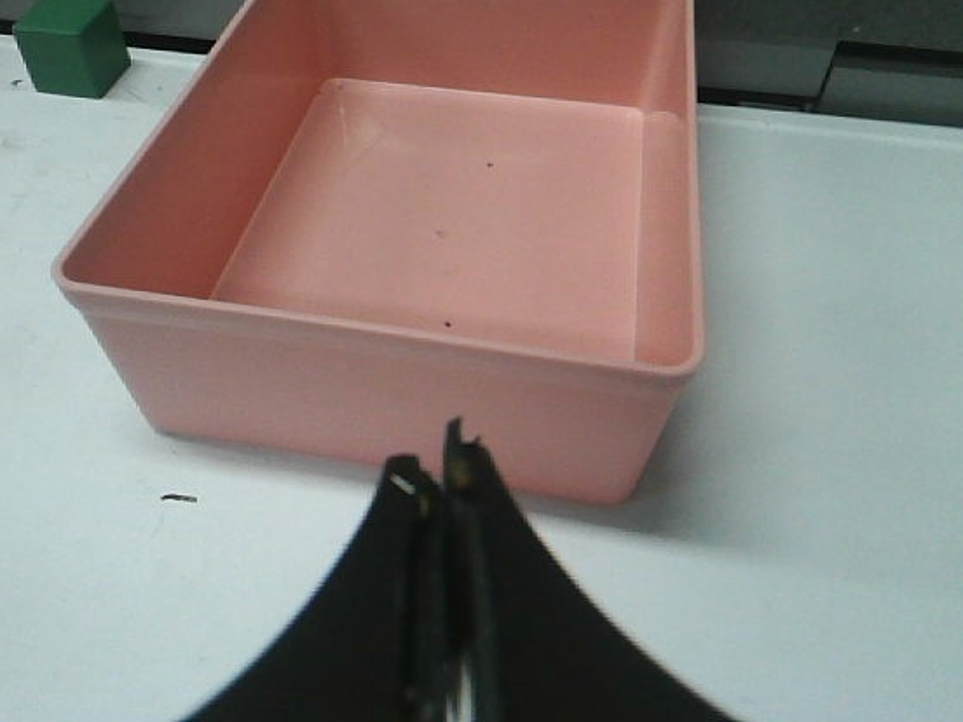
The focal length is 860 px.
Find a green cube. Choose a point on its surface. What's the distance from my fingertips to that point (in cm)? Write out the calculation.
Where the fingertips would meet: at (446, 519), depth: about 11.7 cm
Green cube: at (70, 34), depth: about 55.4 cm
Forward = object depth - fingertip depth = 55.4 - 11.7 = 43.7 cm
Right of the fingertips: about -22.9 cm
Down from the fingertips: about -19.1 cm
Distance = sqrt(forward^2 + right^2 + down^2) = sqrt(43.7^2 + (-22.9)^2 + (-19.1)^2) = 52.9 cm
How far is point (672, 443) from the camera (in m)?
0.39
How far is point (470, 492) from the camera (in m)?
0.10
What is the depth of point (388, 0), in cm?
54.8
